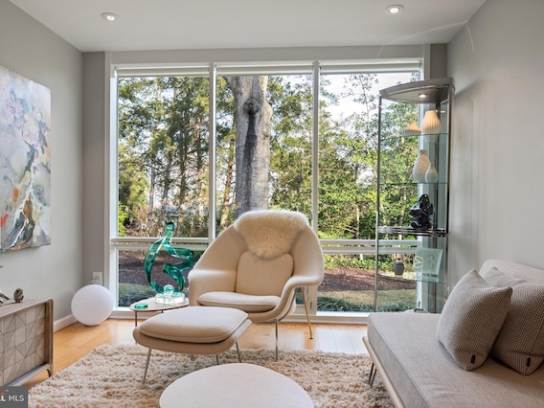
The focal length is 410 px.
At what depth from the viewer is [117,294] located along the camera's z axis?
13.8ft

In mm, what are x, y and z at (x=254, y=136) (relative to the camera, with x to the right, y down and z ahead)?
(-175, -665, 4049)

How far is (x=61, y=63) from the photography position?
12.1 feet

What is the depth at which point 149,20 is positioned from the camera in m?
3.35

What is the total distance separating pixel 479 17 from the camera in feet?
10.2

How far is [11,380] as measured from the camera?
2279 mm

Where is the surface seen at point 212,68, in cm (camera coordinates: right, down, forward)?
(-59, -133, 402)

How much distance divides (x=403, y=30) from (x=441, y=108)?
2.54 feet

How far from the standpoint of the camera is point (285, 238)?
3.41 meters

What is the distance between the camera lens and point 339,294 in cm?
402

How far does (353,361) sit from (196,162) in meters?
2.36

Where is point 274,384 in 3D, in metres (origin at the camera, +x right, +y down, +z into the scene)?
(0.01, 0.75, 1.71)

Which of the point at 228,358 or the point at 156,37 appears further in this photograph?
the point at 156,37

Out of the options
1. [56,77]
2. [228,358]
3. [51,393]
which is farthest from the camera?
[56,77]

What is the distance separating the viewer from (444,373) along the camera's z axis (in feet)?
5.30

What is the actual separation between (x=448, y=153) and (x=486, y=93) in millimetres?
531

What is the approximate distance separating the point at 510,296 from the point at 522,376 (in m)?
0.31

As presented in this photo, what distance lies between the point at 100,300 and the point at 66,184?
3.65 ft

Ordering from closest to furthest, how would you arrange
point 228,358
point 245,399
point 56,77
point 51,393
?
point 245,399, point 51,393, point 228,358, point 56,77

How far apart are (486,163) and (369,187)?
1.20 meters

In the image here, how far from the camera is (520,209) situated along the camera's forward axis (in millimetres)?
2473

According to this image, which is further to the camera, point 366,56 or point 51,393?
point 366,56

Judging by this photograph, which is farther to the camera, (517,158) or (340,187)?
(340,187)
